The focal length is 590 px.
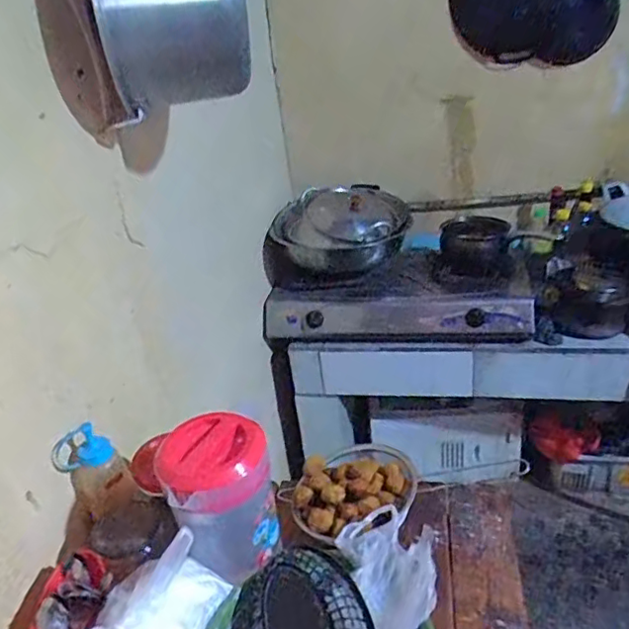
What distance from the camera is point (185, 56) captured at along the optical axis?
33.42 inches

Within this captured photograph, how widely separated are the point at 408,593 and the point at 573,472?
4.504 ft

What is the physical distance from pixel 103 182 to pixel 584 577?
1524 mm

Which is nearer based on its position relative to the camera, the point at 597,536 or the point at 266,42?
the point at 597,536

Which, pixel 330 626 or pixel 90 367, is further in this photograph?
pixel 90 367

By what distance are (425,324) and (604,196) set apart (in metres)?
0.708

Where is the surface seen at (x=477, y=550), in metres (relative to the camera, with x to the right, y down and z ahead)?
(0.218, 0.316, 0.792)

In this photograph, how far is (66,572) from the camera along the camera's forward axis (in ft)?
2.309

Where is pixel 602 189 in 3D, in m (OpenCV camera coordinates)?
(0.863, -0.375, 1.768)

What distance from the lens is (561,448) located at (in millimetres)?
1740

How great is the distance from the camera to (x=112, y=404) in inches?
35.83

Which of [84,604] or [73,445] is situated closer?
[84,604]

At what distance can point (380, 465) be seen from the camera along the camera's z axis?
0.838 m

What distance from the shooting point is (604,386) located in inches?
60.52

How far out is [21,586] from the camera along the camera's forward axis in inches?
28.22

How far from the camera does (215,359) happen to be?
1681 mm

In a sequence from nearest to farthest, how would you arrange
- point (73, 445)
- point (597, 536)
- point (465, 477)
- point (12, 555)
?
point (12, 555) → point (73, 445) → point (597, 536) → point (465, 477)

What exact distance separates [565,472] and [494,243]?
752 millimetres

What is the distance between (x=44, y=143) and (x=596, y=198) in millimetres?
1527

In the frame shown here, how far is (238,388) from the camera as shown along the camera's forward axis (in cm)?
169.3

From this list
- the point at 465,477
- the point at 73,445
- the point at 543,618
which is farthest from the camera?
the point at 465,477

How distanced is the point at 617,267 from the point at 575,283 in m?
0.110

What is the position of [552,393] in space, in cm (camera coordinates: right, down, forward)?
(62.8, 20.8, 156.0)
